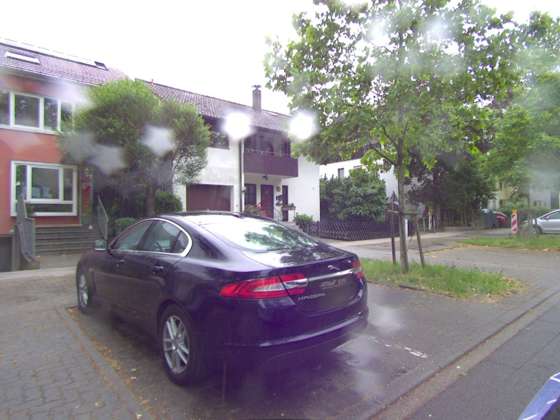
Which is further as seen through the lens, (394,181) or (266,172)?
(394,181)

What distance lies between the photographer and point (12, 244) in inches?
542

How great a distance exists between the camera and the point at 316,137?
7136 millimetres

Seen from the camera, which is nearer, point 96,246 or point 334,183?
point 96,246

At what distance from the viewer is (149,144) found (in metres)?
10.4

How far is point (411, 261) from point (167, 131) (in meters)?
8.68

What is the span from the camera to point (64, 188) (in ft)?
47.8

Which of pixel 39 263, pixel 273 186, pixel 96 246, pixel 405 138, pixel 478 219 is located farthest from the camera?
pixel 478 219

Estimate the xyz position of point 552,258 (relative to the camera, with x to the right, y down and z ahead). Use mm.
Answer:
(8387, 1422, 10638)

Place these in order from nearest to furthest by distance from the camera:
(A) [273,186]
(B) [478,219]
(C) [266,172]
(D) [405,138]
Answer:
1. (D) [405,138]
2. (C) [266,172]
3. (A) [273,186]
4. (B) [478,219]

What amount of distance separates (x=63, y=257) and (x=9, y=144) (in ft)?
20.1

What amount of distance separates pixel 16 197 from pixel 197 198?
6.86m

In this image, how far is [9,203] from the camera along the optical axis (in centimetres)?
1341

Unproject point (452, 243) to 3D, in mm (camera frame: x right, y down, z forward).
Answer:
(7316, 1371, 14692)

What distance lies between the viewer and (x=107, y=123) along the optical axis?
10204 millimetres

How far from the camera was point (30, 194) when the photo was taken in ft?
45.2

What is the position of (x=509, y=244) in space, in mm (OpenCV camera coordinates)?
(9471, 1384, 14280)

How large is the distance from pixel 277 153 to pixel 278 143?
570mm

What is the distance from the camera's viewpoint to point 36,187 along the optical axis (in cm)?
1391

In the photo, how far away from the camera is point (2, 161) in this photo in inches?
524

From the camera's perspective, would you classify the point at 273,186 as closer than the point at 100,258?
No

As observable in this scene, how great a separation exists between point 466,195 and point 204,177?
18935 mm

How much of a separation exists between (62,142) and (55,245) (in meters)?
3.29
